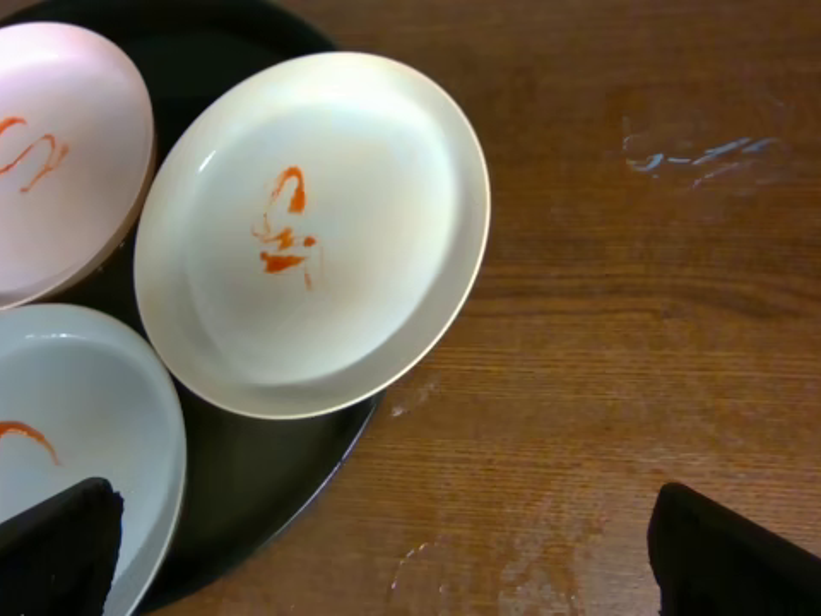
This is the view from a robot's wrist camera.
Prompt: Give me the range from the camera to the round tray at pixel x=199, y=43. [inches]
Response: ~13.9 in

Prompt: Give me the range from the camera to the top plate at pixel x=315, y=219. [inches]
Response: ~11.2 in

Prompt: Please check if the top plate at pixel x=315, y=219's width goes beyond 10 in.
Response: no

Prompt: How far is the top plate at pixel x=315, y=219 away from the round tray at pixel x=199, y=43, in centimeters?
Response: ~16.4 cm

